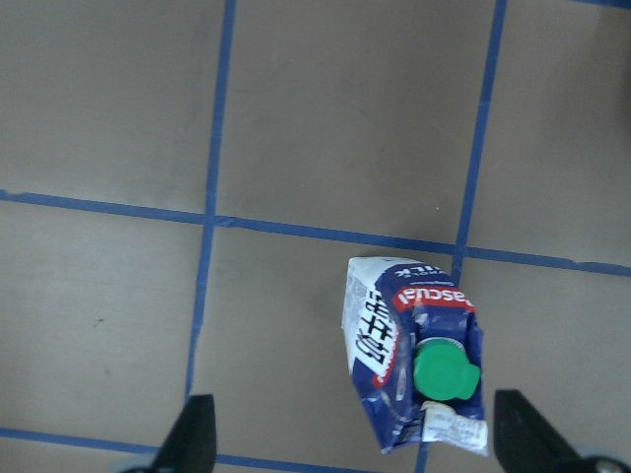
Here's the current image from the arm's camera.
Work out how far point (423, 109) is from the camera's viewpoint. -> 41 cm.
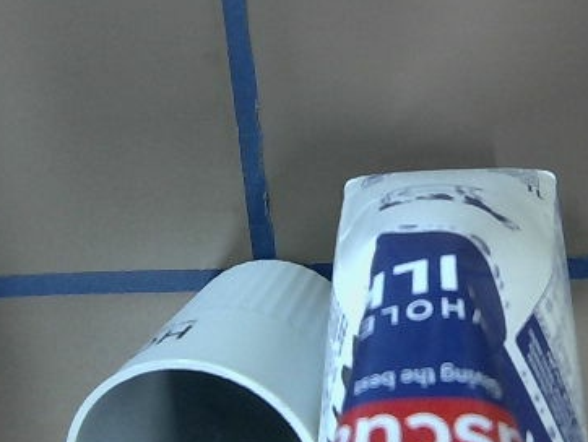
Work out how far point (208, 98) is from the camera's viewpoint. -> 30 cm.
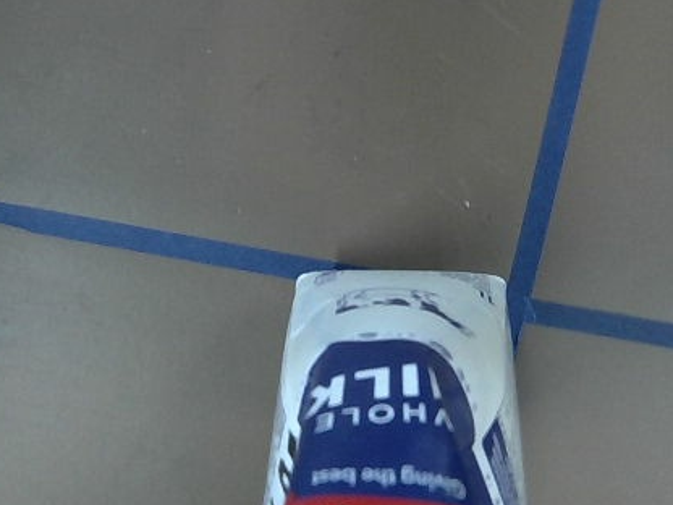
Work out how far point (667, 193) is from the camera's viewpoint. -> 29 cm.
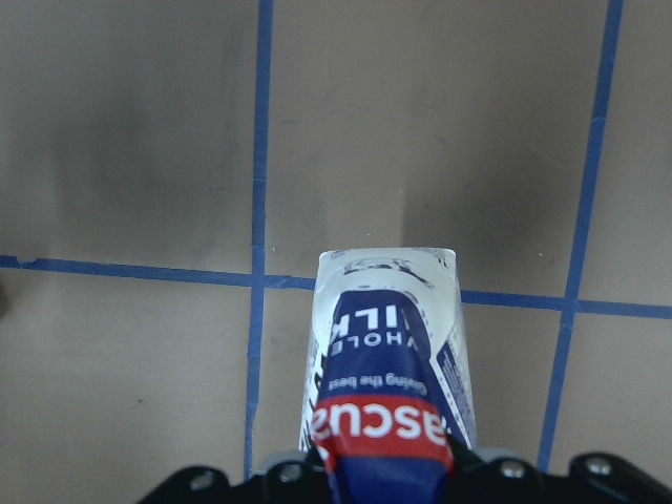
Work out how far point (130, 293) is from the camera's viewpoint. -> 38 cm.
